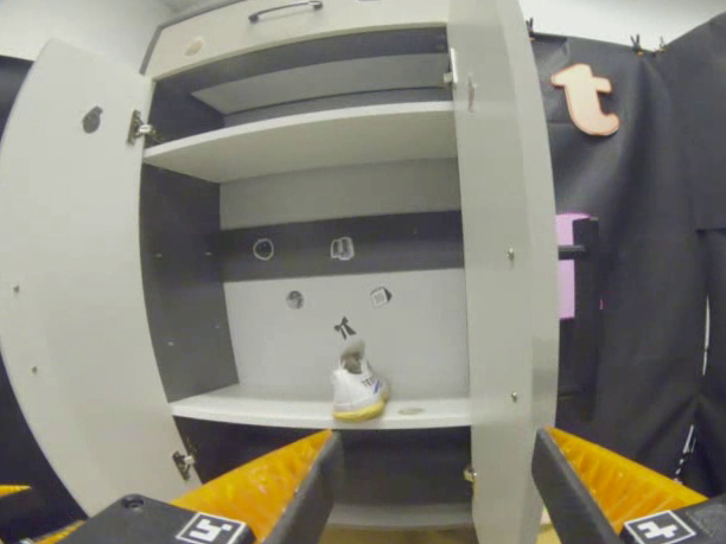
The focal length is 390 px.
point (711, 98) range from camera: 60.6 centimeters.
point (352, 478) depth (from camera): 60.2 centimeters.
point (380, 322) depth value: 74.1 centimeters.
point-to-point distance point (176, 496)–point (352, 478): 32.5 centimeters.
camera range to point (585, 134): 87.9 centimeters.
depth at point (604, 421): 87.4 centimeters.
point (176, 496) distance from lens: 46.1 centimeters.
